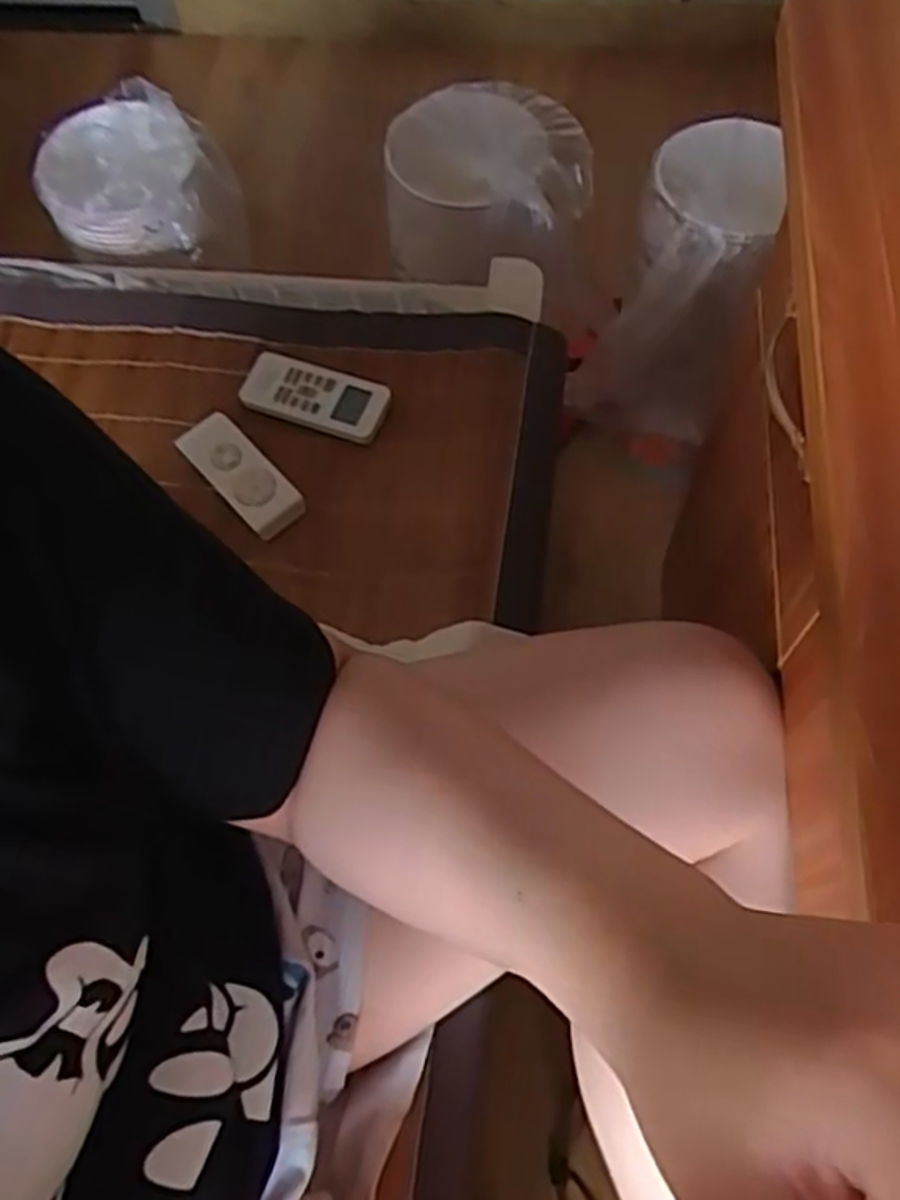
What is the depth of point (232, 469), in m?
0.762
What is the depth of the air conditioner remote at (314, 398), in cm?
79.4
